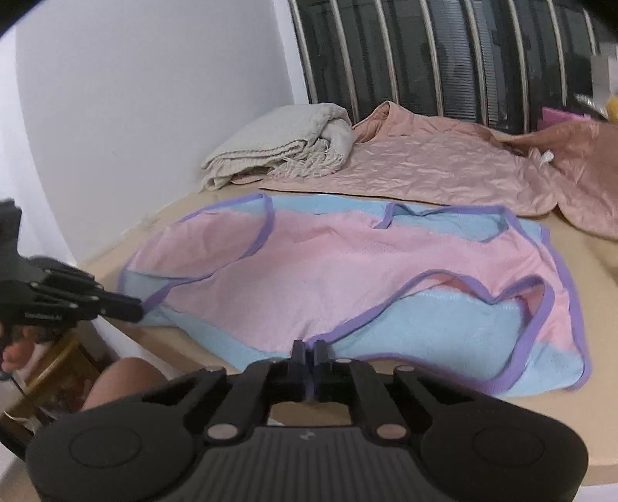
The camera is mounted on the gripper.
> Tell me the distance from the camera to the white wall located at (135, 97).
Maybe 43.2 centimeters.
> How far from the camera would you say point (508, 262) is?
The depth is 20.6 centimeters.
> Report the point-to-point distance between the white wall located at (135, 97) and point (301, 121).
Straight line: 36.8 centimeters.
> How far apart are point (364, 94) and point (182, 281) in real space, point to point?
Estimated: 80.1 centimeters.
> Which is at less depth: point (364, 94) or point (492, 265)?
Point (492, 265) is nearer the lens.
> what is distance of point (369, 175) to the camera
Somewhere near 43.8 centimeters.
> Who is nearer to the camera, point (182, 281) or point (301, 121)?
Pretty sure it's point (182, 281).
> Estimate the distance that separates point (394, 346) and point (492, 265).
Somewhere around 12.2 centimeters.
